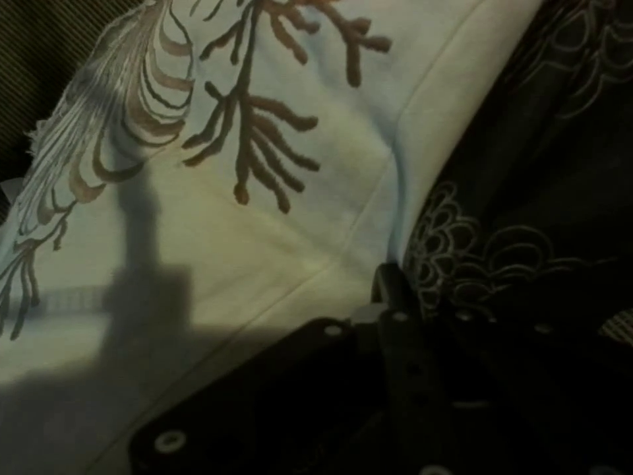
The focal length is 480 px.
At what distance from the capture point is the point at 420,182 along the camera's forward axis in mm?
141

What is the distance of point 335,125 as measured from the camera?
0.151m

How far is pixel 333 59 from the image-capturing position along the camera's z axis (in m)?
0.148

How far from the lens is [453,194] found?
5.66 inches

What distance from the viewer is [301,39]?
0.153 m

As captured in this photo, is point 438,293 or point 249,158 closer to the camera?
point 438,293

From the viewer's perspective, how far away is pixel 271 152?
162mm

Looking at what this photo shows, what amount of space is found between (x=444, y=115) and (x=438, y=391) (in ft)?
0.262

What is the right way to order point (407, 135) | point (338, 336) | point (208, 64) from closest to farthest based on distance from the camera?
point (338, 336)
point (407, 135)
point (208, 64)

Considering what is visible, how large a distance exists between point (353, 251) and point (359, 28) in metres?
0.067

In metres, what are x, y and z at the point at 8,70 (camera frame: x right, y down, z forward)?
(-0.307, -0.166, 0.488)

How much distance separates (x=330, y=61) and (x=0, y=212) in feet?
1.654

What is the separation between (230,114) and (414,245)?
0.081m

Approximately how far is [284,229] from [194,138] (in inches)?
2.10

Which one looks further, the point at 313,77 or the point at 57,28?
the point at 57,28

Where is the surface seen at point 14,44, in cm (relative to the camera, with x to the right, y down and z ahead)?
(-29.9, -19.1, 48.4)

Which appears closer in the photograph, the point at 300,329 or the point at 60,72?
the point at 300,329

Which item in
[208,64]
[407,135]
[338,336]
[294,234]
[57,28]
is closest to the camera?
[338,336]

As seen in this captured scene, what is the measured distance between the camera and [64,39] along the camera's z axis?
19.29 inches

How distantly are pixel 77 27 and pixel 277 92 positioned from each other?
0.432 m

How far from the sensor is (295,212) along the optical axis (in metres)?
0.162

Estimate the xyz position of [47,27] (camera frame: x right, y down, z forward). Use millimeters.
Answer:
(-267, -208, 485)

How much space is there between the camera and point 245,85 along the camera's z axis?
168mm
